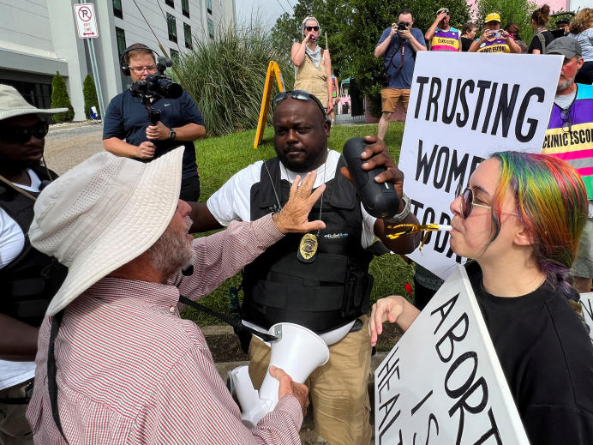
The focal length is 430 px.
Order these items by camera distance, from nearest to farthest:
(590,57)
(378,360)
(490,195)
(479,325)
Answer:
(479,325), (490,195), (378,360), (590,57)

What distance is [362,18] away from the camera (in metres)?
14.5

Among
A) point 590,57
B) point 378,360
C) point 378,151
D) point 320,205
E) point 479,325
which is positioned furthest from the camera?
point 590,57

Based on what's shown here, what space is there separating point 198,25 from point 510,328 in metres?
44.9

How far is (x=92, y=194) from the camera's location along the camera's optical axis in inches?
45.0

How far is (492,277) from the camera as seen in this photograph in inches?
54.3

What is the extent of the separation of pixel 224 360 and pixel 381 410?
6.35 ft

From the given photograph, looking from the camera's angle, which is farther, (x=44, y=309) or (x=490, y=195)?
(x=44, y=309)

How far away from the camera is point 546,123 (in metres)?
1.56

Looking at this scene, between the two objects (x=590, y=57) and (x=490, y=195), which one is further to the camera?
(x=590, y=57)

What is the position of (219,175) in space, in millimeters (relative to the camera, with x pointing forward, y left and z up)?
(6753, 1175, 734)

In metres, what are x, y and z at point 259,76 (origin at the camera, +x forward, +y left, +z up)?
(11.34, 0.96, 3.84)

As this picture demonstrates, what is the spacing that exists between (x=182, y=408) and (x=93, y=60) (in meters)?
9.61

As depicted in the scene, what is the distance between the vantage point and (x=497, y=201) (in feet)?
4.28

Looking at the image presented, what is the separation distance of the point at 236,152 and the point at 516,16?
1885 centimetres

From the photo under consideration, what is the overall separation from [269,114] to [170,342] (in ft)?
34.7

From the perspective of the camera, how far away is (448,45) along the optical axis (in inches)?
305

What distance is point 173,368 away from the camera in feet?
3.36

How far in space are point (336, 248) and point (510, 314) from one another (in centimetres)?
92

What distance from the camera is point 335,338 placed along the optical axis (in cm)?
210

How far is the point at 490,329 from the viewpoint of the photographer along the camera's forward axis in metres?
1.32

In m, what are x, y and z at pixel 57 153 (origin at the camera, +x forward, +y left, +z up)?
(11.40, 6.05, 1.77)

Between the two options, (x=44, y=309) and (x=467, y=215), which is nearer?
(x=467, y=215)
